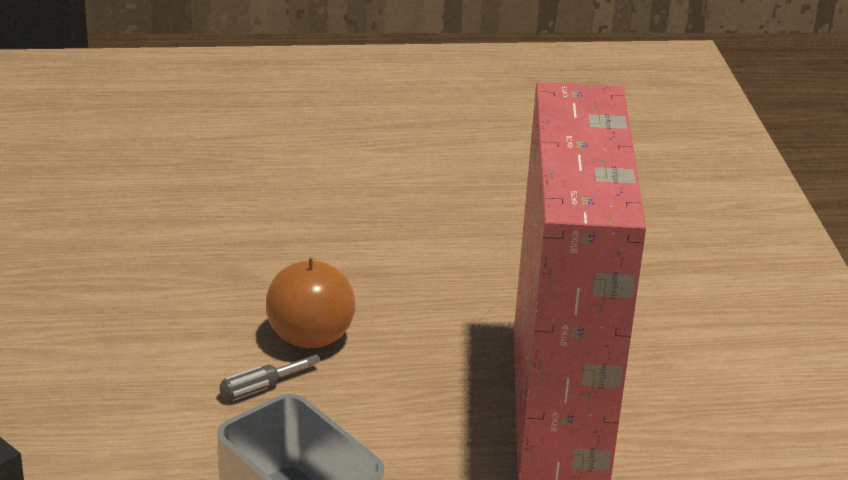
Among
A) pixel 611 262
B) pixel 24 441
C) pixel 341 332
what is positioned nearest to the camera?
pixel 611 262

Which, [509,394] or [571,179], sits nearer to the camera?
[571,179]

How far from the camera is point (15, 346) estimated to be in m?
1.182

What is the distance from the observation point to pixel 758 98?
11.612 feet

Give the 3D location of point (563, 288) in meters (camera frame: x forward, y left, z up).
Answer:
(0.985, -0.084, -0.029)

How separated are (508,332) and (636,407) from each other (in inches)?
4.78

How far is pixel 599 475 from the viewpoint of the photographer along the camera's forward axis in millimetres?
1064

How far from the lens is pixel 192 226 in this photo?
1327mm

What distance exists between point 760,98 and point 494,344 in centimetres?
245.8

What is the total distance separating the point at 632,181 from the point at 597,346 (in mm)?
104

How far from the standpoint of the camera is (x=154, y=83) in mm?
1531

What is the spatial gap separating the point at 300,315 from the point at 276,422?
12.4 centimetres

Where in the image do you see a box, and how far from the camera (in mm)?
(576, 282), 982 mm

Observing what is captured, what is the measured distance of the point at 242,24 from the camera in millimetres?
3686

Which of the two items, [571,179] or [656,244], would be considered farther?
[656,244]

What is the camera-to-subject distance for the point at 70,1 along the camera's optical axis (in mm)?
3090

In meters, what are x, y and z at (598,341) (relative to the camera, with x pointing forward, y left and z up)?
(1.005, -0.108, -0.063)

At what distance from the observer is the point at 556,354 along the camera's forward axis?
1012 millimetres
